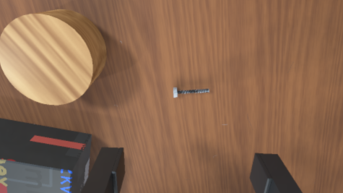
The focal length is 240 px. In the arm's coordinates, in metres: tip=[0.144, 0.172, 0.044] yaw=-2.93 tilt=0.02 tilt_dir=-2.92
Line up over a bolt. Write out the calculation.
Bolt: pixel (188, 91)
Going straight down, the gripper lands at: (180, 101)
Gap right in the image: about 0.005 m
Gap up in the image: about 0.009 m
Image right, in the arm's axes = (cos(yaw), sin(yaw)) = (cos(-2.93), sin(-2.93)) = (-0.978, -0.210)
Image up, in the arm's axes = (-sin(yaw), cos(yaw)) = (0.210, -0.978)
Move = gap right * image right + gap up * image up = 0.005 * (-0.978, -0.210) + 0.009 * (0.210, -0.978) = (-0.003, -0.010) m
Target = tip + move = (0.144, 0.172) + (-0.003, -0.010) = (0.141, 0.162) m
Length of the move = sqrt((-0.003)^2 + (-0.010)^2) = 0.010 m
Lined up already (within 0.02 m)? 0.010 < 0.02, so yes
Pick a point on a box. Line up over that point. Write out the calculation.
Box: pixel (11, 182)
Going straight down, the gripper lands at: (180, 101)
Gap right in the image: about -0.112 m
Gap up in the image: about -0.041 m
Image right, in the arm's axes = (cos(yaw), sin(yaw)) = (cos(-2.93), sin(-2.93)) = (-0.978, -0.210)
Image up, in the arm's axes = (-sin(yaw), cos(yaw)) = (0.210, -0.978)
Move = gap right * image right + gap up * image up = -0.112 * (-0.978, -0.210) + (-0.041) * (0.210, -0.978) = (0.101, 0.064) m
Target = tip + move = (0.144, 0.172) + (0.101, 0.064) = (0.245, 0.236) m
Length of the move = sqrt(0.101^2 + 0.064^2) = 0.120 m
Lined up already (within 0.02 m)? 0.120 >= 0.02, so no
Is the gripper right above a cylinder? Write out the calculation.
Cylinder: pixel (52, 55)
Going straight down, the gripper lands at: (180, 101)
Gap right in the image: about -0.076 m
Gap up in the image: about 0.042 m
Image right, in the arm's axes = (cos(yaw), sin(yaw)) = (cos(-2.93), sin(-2.93)) = (-0.978, -0.210)
Image up, in the arm's axes = (-sin(yaw), cos(yaw)) = (0.210, -0.978)
Move = gap right * image right + gap up * image up = -0.076 * (-0.978, -0.210) + 0.042 * (0.210, -0.978) = (0.083, -0.025) m
Target = tip + move = (0.144, 0.172) + (0.083, -0.025) = (0.227, 0.147) m
Length of the move = sqrt(0.083^2 + (-0.025)^2) = 0.087 m
Lined up (within 0.02 m)? 0.087 >= 0.02, so no
